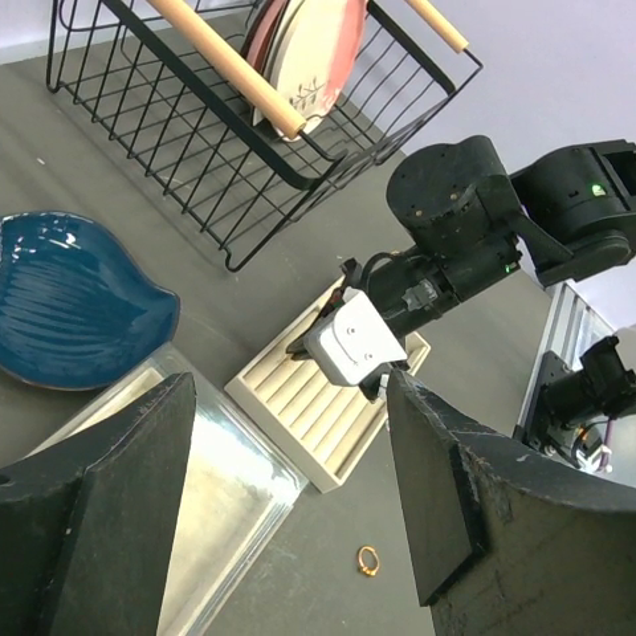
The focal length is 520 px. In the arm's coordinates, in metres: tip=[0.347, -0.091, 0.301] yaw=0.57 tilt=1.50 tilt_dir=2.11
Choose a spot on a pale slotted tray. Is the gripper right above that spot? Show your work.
Pale slotted tray: at (323, 423)
Going straight down, the gripper lands at: (106, 560)
Error right in the image ≈ 0.173 m
Error up in the image ≈ 0.136 m
Image right, in the arm's axes = (cos(yaw), sin(yaw)) = (cos(0.57), sin(0.57)) = (0.842, 0.540)
Image up, in the arm's axes = (-sin(yaw), cos(yaw)) = (-0.540, 0.842)
Move = error right × image right + error up × image up = 0.173 × (0.842, 0.540) + 0.136 × (-0.540, 0.842) = (0.072, 0.208) m
Target = tip + move = (0.347, -0.091) + (0.072, 0.208) = (0.419, 0.117) m
Length of the move = √(0.072² + 0.208²) = 0.220 m
Lined up (within 0.02 m)? 0.220 ≥ 0.02, so no
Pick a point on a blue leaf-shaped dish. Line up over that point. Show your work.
Blue leaf-shaped dish: at (47, 292)
Going straight down, the gripper lands at: (106, 560)
Error right in the image ≈ -0.091 m
Error up in the image ≈ 0.189 m
Image right, in the arm's axes = (cos(yaw), sin(yaw)) = (cos(0.57), sin(0.57)) = (0.842, 0.540)
Image up, in the arm's axes = (-sin(yaw), cos(yaw)) = (-0.540, 0.842)
Move = error right × image right + error up × image up = -0.091 × (0.842, 0.540) + 0.189 × (-0.540, 0.842) = (-0.179, 0.110) m
Target = tip + move = (0.347, -0.091) + (-0.179, 0.110) = (0.168, 0.019) m
Length of the move = √((-0.179)² + 0.110²) = 0.210 m
Lined up before moving (within 0.02 m)? 0.210 ≥ 0.02, so no
